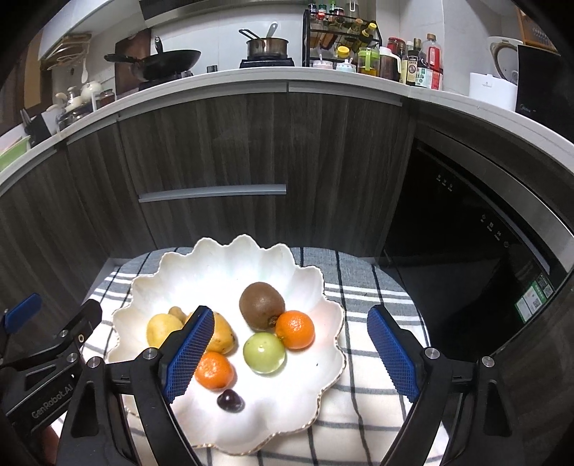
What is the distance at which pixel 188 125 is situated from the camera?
0.57m

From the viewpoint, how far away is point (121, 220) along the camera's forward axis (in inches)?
30.64

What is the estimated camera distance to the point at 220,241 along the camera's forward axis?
0.87 meters

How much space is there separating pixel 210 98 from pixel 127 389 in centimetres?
70.3

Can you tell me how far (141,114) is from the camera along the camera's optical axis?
1.695 ft

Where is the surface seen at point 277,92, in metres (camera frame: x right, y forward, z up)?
(-0.031, 0.529, 0.441)

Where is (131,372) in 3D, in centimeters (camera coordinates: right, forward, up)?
(-5.7, 5.5, -4.6)

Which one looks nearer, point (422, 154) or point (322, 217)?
point (422, 154)

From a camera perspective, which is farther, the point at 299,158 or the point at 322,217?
the point at 322,217

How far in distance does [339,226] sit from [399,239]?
23.9 centimetres

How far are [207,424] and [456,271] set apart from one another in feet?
1.91

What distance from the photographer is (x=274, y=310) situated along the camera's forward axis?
9.98 inches

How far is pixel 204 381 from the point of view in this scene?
19.5cm

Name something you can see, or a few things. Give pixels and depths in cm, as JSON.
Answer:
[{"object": "orange", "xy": [295, 328], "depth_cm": 23.3}, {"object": "green fruit", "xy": [264, 353], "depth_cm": 21.4}, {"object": "bowl", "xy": [323, 322], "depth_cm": 24.8}, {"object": "kiwi", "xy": [261, 305], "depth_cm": 25.3}]

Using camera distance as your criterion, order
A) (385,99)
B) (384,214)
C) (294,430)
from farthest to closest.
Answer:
1. (384,214)
2. (385,99)
3. (294,430)

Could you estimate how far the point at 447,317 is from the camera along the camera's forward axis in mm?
454

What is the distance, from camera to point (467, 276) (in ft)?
1.26

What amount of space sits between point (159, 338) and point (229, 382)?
94mm
